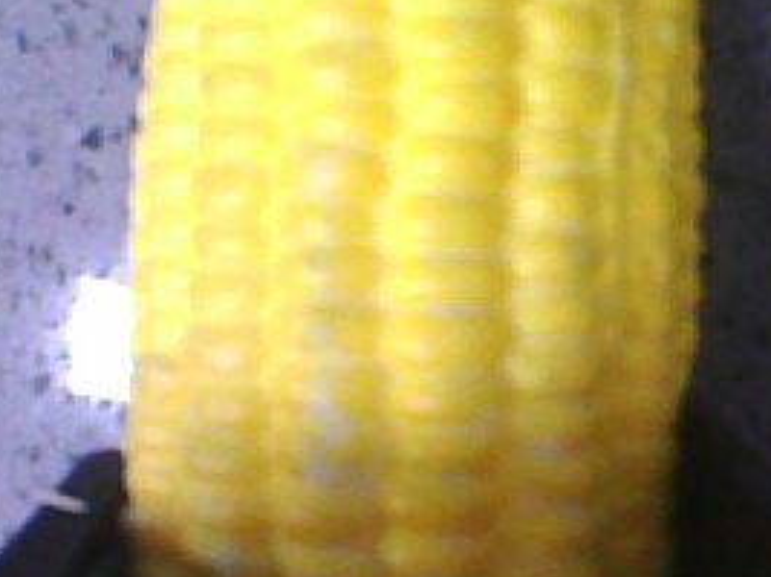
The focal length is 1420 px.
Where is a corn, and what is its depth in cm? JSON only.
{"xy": [417, 194], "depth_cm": 9.7}
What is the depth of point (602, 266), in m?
0.099
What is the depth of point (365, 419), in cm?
9.6
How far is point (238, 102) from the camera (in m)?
0.101
